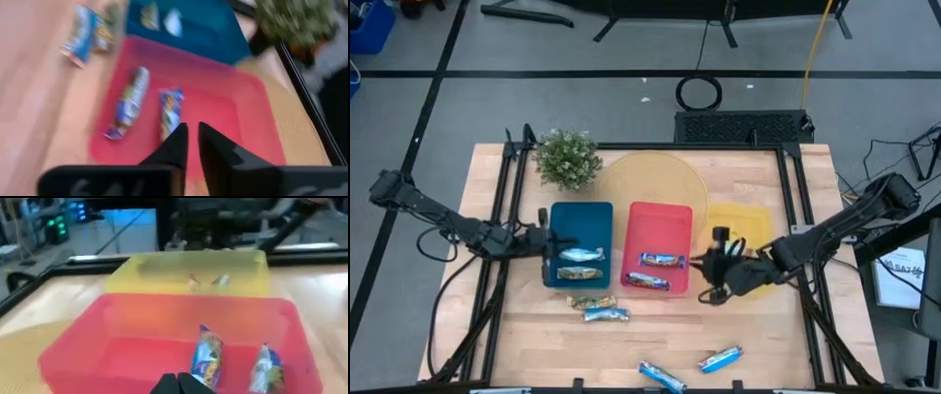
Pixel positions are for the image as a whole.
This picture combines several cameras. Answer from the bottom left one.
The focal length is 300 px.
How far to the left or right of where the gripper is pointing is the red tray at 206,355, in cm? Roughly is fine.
6 centimetres right
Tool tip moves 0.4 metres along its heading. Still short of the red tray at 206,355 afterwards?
No
